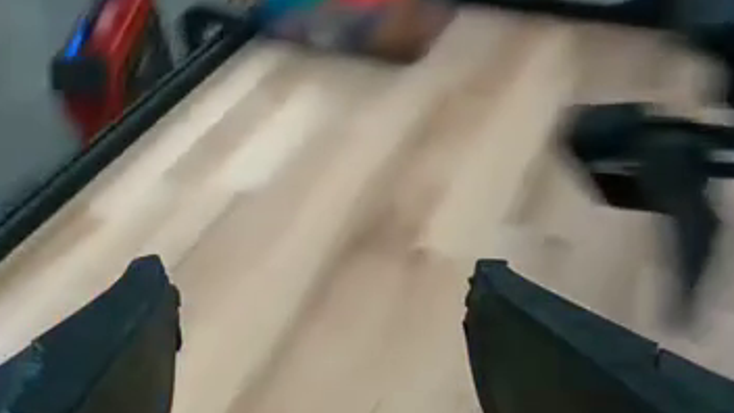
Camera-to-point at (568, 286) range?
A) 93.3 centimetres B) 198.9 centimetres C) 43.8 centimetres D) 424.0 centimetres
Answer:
C) 43.8 centimetres
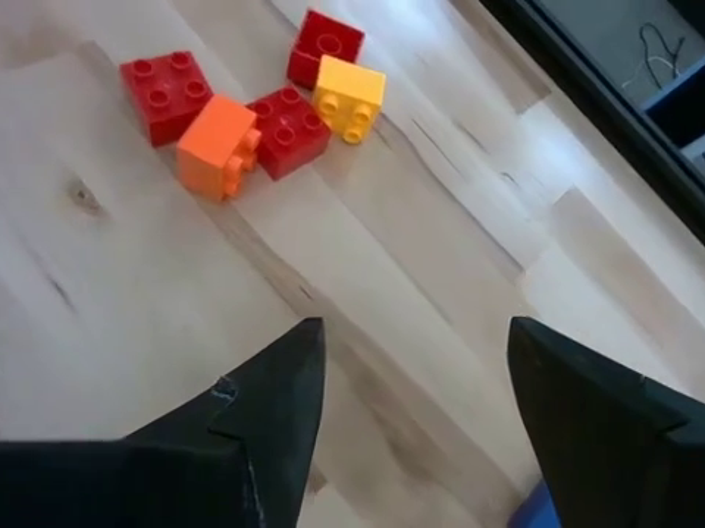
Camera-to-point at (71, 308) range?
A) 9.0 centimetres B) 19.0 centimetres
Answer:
B) 19.0 centimetres
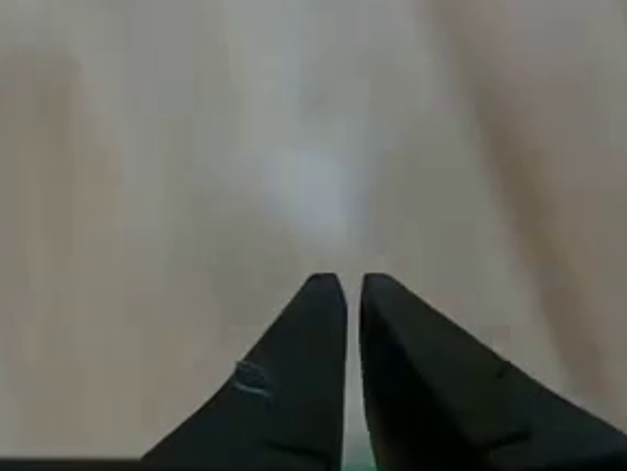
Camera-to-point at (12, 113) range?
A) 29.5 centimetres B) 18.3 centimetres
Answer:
B) 18.3 centimetres
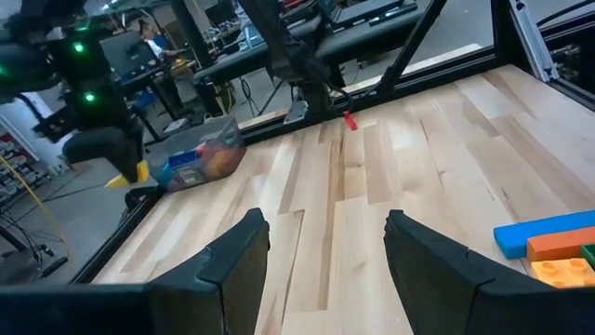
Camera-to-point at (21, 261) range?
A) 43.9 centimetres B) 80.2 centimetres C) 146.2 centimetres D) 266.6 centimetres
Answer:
D) 266.6 centimetres
